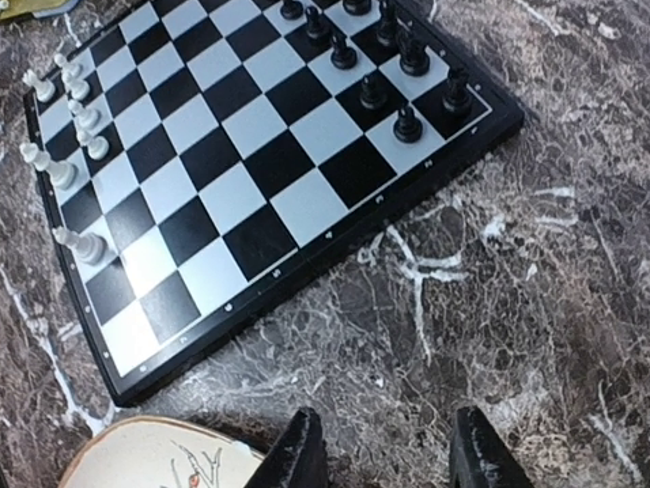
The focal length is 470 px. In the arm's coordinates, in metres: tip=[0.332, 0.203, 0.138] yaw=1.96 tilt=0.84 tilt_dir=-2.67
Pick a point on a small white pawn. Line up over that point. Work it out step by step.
Small white pawn: at (89, 246)
Going straight down, the gripper lands at: (413, 399)
Gap right in the picture ~ -0.190 m
Gap up in the picture ~ 0.075 m
Picture right, in the arm's axes = (cos(yaw), sin(yaw)) = (cos(1.96), sin(1.96)) = (-0.379, 0.925)
Picture up, in the arm's axes = (-sin(yaw), cos(yaw)) = (-0.925, -0.379)
Move = gap right * picture right + gap up * picture up = -0.190 * (-0.379, 0.925) + 0.075 * (-0.925, -0.379) = (0.003, -0.204) m
Goal = tip + move = (0.332, 0.203) + (0.003, -0.204) = (0.335, -0.001) m
Distance to move = sqrt(0.003**2 + (-0.204)**2) = 0.204 m
Lined up before the move (within 0.02 m)? 0.204 >= 0.02, so no
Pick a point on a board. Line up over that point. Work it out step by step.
Board: at (249, 171)
Going straight down, the gripper lands at: (413, 399)
Gap right in the picture ~ -0.088 m
Gap up in the picture ~ 0.120 m
Picture right, in the arm's axes = (cos(yaw), sin(yaw)) = (cos(1.96), sin(1.96)) = (-0.379, 0.925)
Picture up, in the arm's axes = (-sin(yaw), cos(yaw)) = (-0.925, -0.379)
Move = gap right * picture right + gap up * picture up = -0.088 * (-0.379, 0.925) + 0.120 * (-0.925, -0.379) = (-0.078, -0.127) m
Goal = tip + move = (0.332, 0.203) + (-0.078, -0.127) = (0.254, 0.076) m
Distance to move = sqrt((-0.078)**2 + (-0.127)**2) = 0.149 m
Lined up before the move (within 0.02 m)? 0.149 >= 0.02, so no
